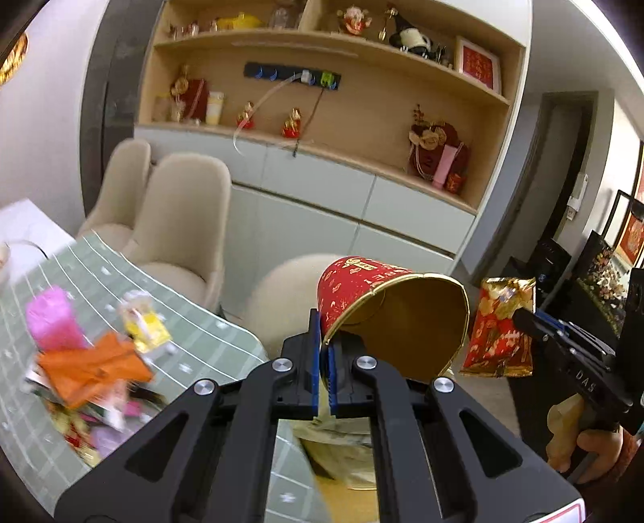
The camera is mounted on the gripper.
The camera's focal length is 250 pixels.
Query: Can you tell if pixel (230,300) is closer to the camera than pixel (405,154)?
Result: No
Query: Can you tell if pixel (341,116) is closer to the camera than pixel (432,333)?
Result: No
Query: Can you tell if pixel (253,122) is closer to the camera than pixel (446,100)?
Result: No
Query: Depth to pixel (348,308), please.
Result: 95 millimetres
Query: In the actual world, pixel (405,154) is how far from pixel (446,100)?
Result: 348 millimetres
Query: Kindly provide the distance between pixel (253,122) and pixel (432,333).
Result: 1255 millimetres
